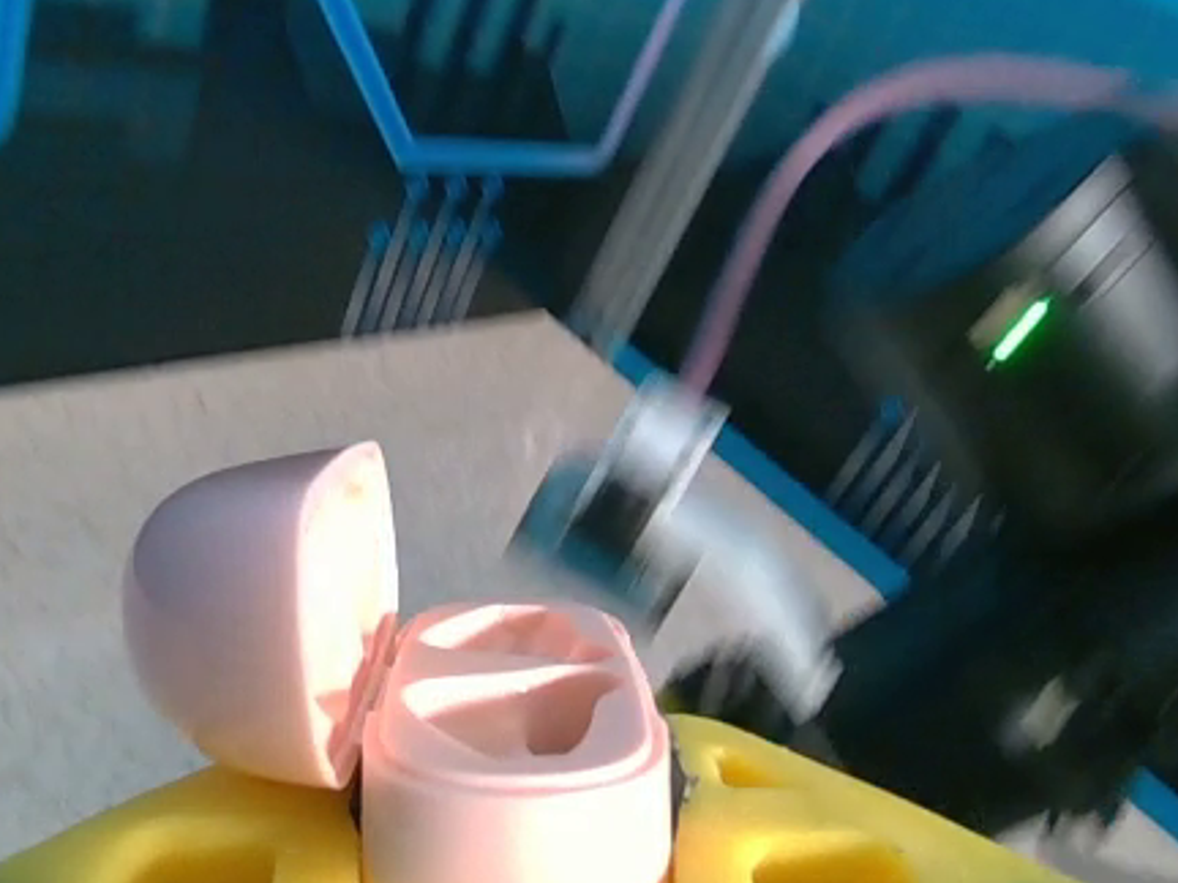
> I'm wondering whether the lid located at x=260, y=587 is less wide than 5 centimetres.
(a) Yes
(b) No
(a)
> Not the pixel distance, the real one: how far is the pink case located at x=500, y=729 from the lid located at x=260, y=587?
2.0 centimetres
